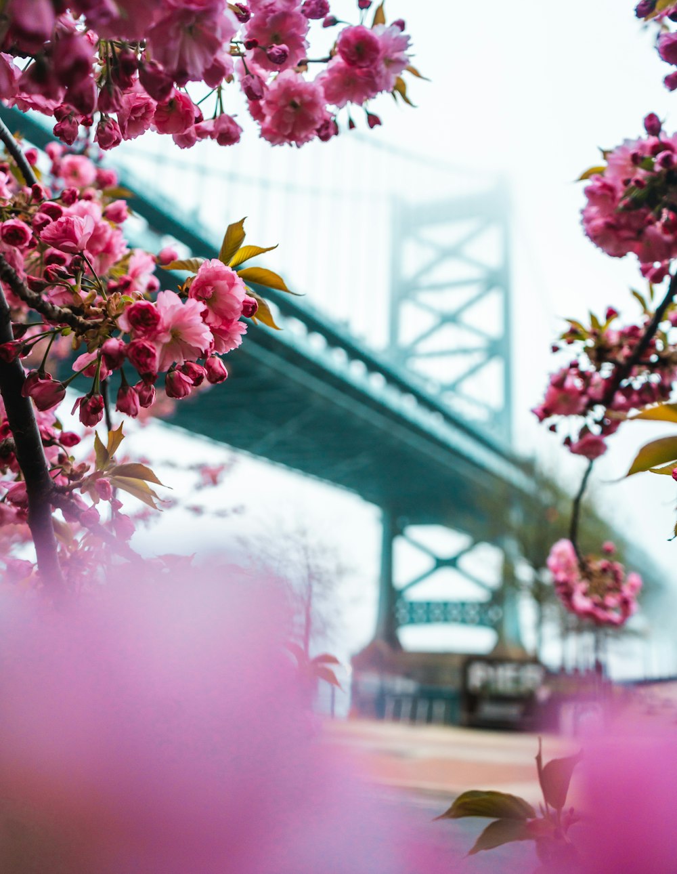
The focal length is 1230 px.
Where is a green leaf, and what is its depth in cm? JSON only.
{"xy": [489, 806], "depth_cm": 87.7}
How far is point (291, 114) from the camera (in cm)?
94.9
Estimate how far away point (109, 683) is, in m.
0.793
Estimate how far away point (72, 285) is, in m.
0.877
